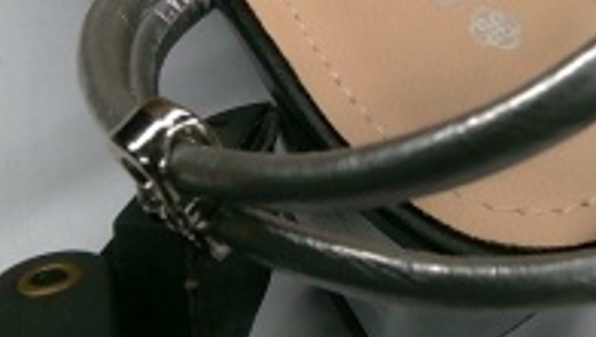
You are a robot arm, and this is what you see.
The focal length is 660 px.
**Question:** The point at column 402, row 226 is how far from the camera? [cm] A rough figure will do. Just the number.
**Answer:** 7

**Question:** What's the depth to the point at column 506, row 235? [cm] A rough figure will do. Just the number.
**Answer:** 6

**Question:** Out of the point at column 31, row 201 and the point at column 4, row 335, which one is the farther away?
**Answer:** point at column 31, row 201

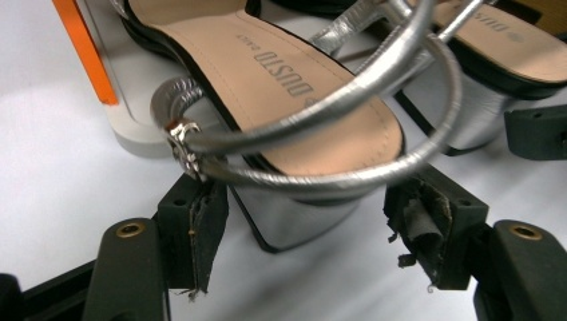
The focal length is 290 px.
**Question:** The point at column 44, row 47 is how far from the camera? [cm] A rough figure will do. Just the number.
**Answer:** 16

**Question:** What's the depth to the point at column 203, row 157? [cm] A rough figure will do. Just the number.
**Answer:** 7

**Question:** Out of the point at column 305, row 187 and the point at column 198, row 115, which one is the farther away?
**Answer:** point at column 198, row 115

